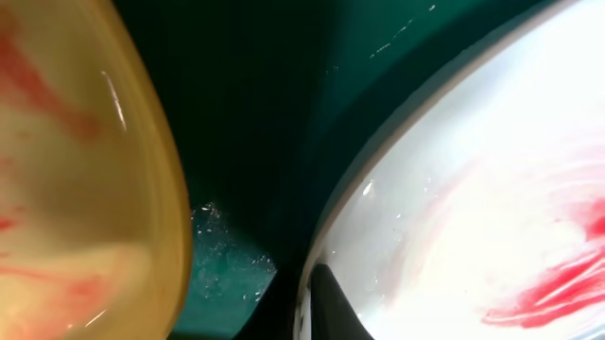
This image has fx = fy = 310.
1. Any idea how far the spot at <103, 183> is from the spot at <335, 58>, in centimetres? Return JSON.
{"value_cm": 6.5}
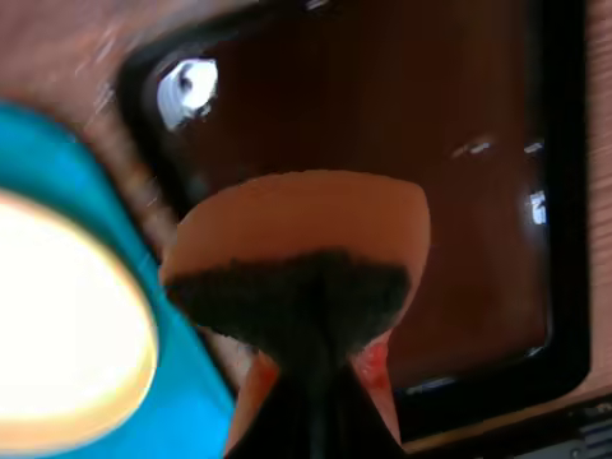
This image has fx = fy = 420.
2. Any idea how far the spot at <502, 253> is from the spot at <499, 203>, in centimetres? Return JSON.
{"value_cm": 3.4}
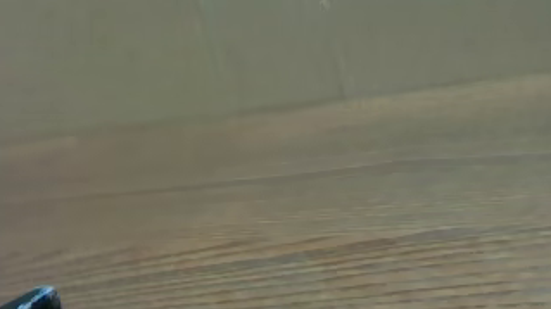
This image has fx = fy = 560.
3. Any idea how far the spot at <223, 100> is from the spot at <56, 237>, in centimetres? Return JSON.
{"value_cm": 25.6}
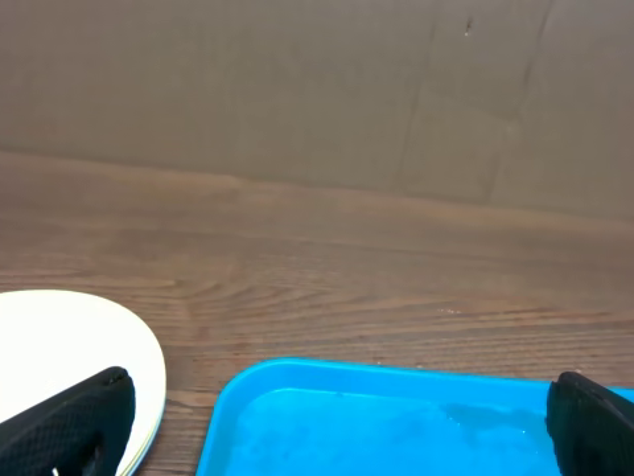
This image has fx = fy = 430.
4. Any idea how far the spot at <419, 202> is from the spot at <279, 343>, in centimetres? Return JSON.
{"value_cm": 35.3}
